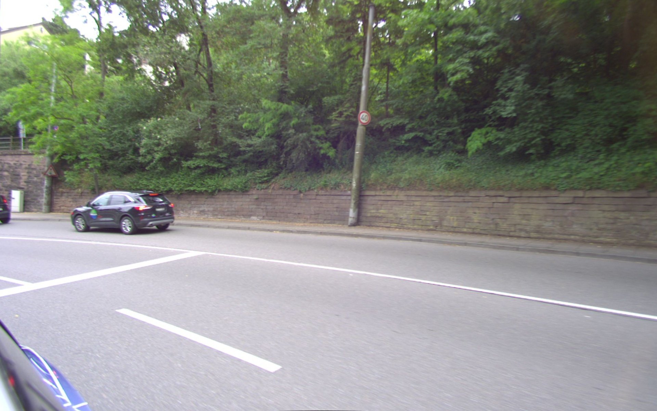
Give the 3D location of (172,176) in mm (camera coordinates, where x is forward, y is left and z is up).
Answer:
(20624, 9078, 1608)

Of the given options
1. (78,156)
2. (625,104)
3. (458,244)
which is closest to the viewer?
(458,244)

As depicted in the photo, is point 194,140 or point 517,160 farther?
point 194,140

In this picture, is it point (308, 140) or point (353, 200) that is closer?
point (353, 200)

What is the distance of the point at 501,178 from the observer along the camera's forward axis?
1197 centimetres

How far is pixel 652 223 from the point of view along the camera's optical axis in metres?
9.18

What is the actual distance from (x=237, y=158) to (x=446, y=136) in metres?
11.6

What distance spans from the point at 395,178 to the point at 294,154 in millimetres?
7155

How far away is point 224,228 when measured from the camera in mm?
14666

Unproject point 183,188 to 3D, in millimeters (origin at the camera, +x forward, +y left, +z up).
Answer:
(19842, 8118, 871)

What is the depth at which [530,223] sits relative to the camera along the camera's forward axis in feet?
36.5

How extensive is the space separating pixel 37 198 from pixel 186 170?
36.1 ft

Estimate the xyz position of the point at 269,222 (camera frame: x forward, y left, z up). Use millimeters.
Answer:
(17483, 2739, -888)

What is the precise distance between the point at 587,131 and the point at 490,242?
533 cm

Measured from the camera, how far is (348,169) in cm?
1644

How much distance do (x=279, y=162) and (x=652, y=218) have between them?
14673 millimetres

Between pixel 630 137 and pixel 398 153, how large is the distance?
7.99 m

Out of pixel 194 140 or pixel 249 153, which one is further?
pixel 194 140

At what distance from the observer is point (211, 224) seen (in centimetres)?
1589

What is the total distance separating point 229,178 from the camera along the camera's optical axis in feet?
64.2

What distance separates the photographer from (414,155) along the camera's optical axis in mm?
15156

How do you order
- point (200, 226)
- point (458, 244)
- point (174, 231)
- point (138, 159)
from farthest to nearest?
point (138, 159) > point (200, 226) > point (174, 231) > point (458, 244)

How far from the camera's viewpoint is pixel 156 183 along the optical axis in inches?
815
